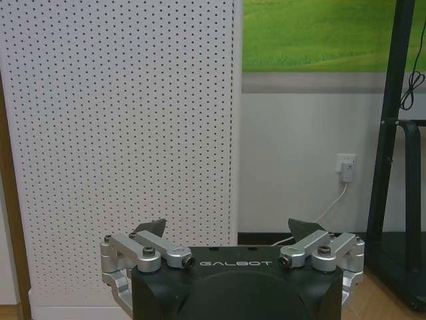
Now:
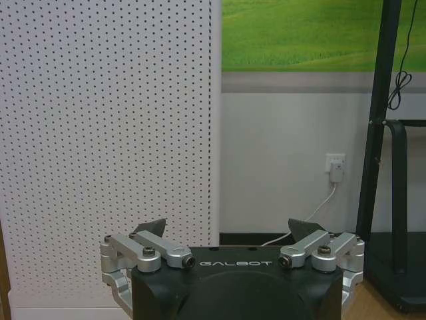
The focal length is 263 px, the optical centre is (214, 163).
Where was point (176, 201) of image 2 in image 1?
[197, 200]
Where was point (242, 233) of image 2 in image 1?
[253, 233]
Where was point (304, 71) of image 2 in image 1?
[316, 71]
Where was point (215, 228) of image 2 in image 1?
[234, 227]
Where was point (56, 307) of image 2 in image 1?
[76, 306]
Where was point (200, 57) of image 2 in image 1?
[223, 57]
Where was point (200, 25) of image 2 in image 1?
[223, 26]
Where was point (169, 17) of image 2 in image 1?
[192, 18]
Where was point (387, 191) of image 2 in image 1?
[397, 191]
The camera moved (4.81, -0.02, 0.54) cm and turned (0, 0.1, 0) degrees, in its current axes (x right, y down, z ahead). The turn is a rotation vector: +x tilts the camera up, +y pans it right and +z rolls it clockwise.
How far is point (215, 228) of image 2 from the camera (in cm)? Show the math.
Same point in image 1: (234, 227)
Lens distortion: small
With the camera's turn undone = (234, 227) rotated by (0, -0.1, 0) degrees = (234, 227)
Parallax in x = 234 - 215 = 19 px
Pixels from centre = 234 - 214 = 20 px
Depth = (focal length × move right - pixels from centre × move ahead) / parallax = (263 × 4.81 - 20 × 0.54) / 19 = (1265.03 - 10.8) / 19 = 1254.23 / 19 = 66.0 cm
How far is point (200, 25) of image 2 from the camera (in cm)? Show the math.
Same point in image 1: (223, 26)
Lens distortion: small
With the camera's turn undone = (223, 26) rotated by (0, -0.1, 0) degrees = (223, 26)
Parallax in x = 223 - 200 = 23 px
Pixels from centre = 223 - 214 = 9 px
Depth = (focal length × move right - pixels from centre × move ahead) / parallax = (263 × 4.81 - 9 × 0.54) / 23 = (1265.03 - 4.86) / 23 = 1260.17 / 23 = 54.8 cm
